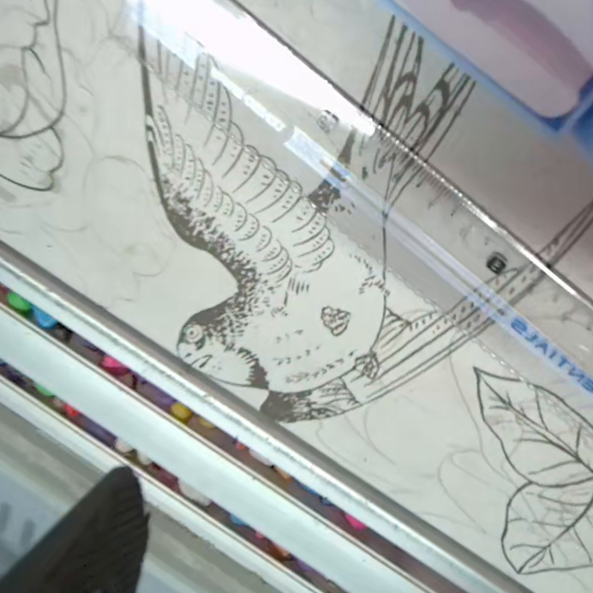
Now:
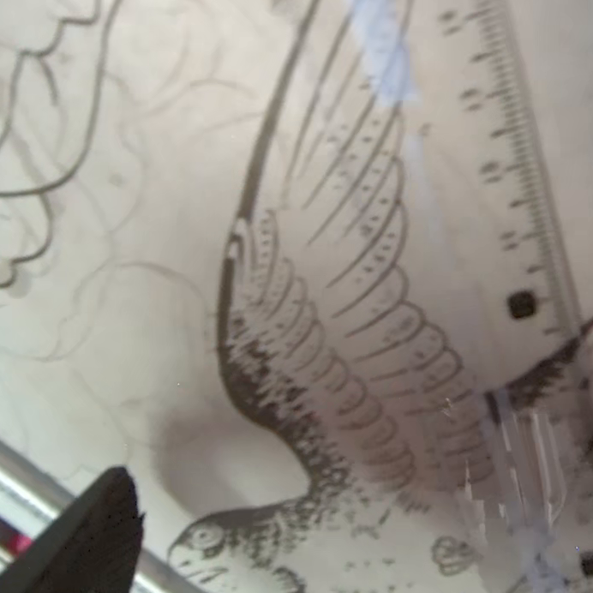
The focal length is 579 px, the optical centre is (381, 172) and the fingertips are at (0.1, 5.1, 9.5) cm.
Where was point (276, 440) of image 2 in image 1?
[209, 256]
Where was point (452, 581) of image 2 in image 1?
[341, 339]
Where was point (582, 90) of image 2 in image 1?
out of view
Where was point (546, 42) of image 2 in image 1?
out of view
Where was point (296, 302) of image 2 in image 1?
[191, 161]
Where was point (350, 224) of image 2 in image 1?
[201, 102]
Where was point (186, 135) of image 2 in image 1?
[107, 73]
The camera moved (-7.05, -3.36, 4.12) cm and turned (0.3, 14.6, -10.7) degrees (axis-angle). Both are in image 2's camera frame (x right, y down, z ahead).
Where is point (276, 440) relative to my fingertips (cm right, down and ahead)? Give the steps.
Same point in image 1: (209, 256)
Lens distortion: small
With the camera's turn undone = (209, 256) rotated by (-0.3, -14.6, 10.7) degrees = (16, 217)
Shift in x = 16 - 276 = -260 px
Pixels from centre = 16 - 381 = -365 px
Depth = (focal length * move right - pixels from centre * move ahead) / shift = (579 * (-7.05) - (-365) * 4.12) / (-260) = (-4081.95 - (-1503.8)) / (-260) = -2578.15 / (-260) = 9.9 cm
Right of the camera ≈ -1.8 cm
Down from the camera ≈ 4.3 cm
From the fingertips = (right, down, depth) - fingertips = (-1.8, 4.3, 9.9) - (0.1, 5.1, 9.5) = (-1.9, -0.8, 0.4) cm
Would closing now pinch that exact spot? maybe
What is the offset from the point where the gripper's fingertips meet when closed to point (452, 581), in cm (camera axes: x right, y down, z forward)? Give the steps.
Same point in image 1: (341, 339)
Lens distortion: small
With the camera's turn undone = (341, 339) rotated by (-0.3, -14.6, 10.7) degrees = (154, 327)
Shift in x = 154 - 452 = -298 px
Pixels from centre = 154 - 381 = -227 px
Depth = (focal length * move right - pixels from centre * move ahead) / shift = (579 * (-7.05) - (-227) * 4.12) / (-298) = (-4081.95 - (-935.24)) / (-298) = -3146.71 / (-298) = 10.6 cm
Right of the camera ≈ 1.3 cm
Down from the camera ≈ 7.0 cm
From the fingertips = (right, down, depth) - fingertips = (1.3, 7.0, 10.6) - (0.1, 5.1, 9.5) = (1.2, 1.9, 1.1) cm
Would closing now pinch that exact spot? no
